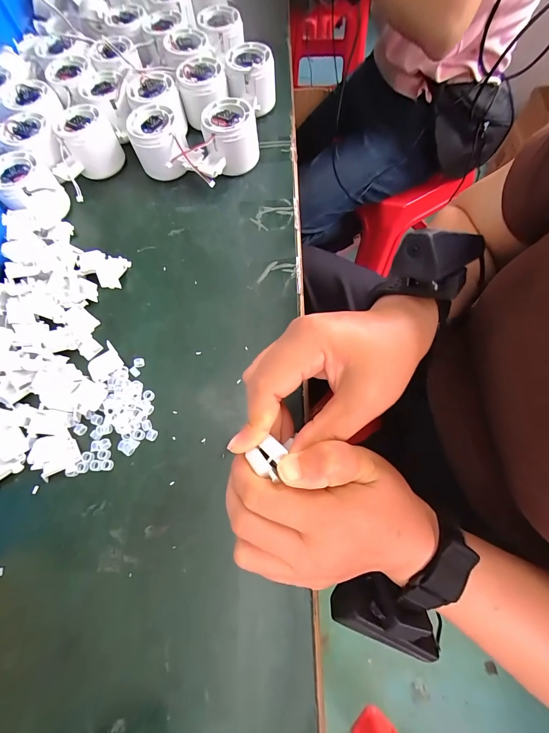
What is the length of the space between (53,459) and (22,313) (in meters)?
0.145

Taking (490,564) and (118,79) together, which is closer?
(490,564)

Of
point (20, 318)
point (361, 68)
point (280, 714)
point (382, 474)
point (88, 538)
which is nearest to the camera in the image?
point (382, 474)

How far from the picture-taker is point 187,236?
13.44 inches

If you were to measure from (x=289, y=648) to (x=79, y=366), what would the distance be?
0.282 m

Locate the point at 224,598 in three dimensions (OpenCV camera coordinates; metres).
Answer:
(-0.036, 0.167, 0.226)

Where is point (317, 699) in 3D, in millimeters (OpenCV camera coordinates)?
(28, 213, 201)

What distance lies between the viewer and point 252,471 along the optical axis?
0.579 feet

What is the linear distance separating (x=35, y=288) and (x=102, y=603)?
0.920 ft

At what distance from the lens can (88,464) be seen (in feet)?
0.851

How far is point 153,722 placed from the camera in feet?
0.668

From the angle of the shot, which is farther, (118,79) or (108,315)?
(118,79)

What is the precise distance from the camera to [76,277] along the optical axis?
311 millimetres

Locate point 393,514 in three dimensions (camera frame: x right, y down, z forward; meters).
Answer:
(0.067, 0.084, 0.177)

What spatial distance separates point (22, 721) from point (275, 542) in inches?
8.80

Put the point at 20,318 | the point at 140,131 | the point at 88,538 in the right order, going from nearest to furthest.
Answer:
the point at 88,538
the point at 20,318
the point at 140,131

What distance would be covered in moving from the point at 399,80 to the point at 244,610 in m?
0.837

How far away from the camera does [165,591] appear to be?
8.94 inches

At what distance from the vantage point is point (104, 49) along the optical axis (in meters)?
0.375

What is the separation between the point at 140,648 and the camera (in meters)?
0.217

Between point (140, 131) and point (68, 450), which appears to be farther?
point (140, 131)

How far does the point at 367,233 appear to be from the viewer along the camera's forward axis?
86.1cm

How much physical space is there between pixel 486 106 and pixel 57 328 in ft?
2.608
